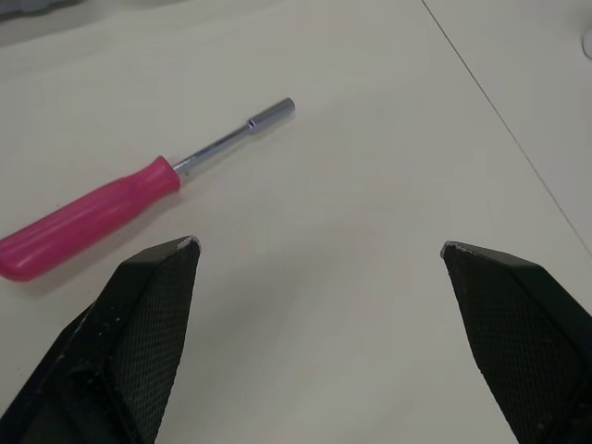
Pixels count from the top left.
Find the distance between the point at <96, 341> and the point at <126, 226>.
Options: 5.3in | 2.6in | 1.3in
5.3in
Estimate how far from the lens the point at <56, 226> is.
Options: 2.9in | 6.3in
6.3in
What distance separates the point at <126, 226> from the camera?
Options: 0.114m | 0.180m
0.180m
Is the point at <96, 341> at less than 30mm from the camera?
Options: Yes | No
No
